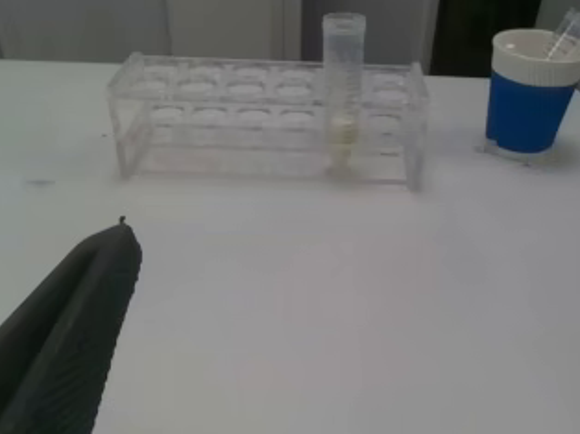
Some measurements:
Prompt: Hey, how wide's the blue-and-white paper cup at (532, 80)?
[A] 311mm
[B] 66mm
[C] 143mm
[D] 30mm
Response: [B]

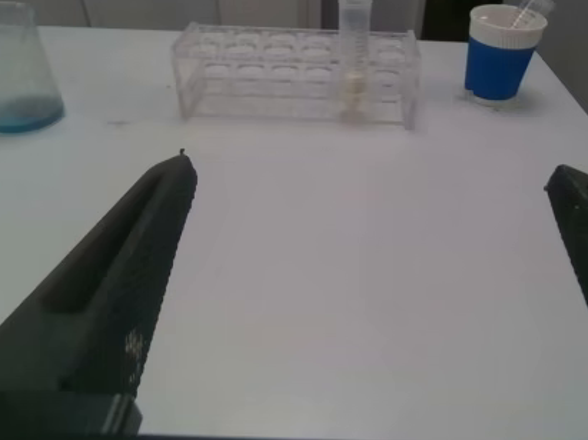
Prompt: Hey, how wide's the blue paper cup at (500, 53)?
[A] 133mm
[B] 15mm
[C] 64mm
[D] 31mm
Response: [C]

